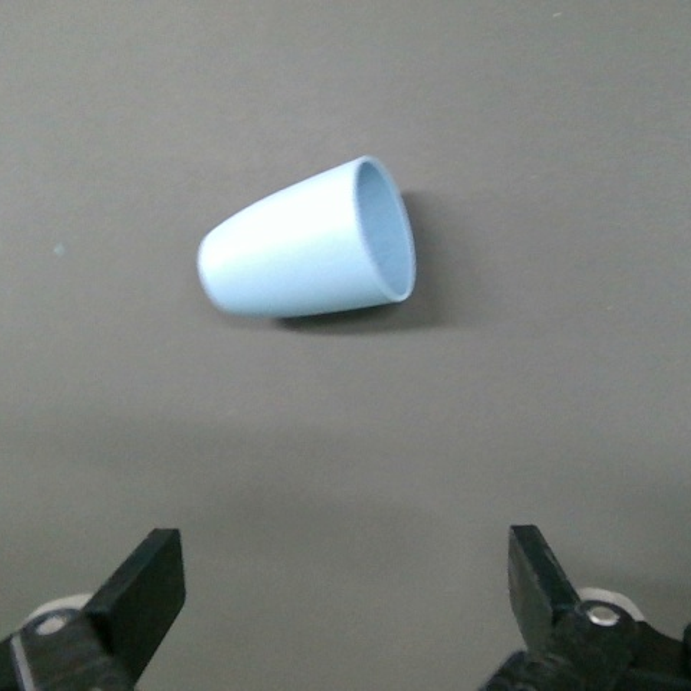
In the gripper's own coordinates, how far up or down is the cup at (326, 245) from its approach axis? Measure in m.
Up: 0.104 m.
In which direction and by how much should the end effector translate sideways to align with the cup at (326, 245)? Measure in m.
Left: 0.017 m.
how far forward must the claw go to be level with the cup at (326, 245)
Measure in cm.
Approx. 11.3 cm.
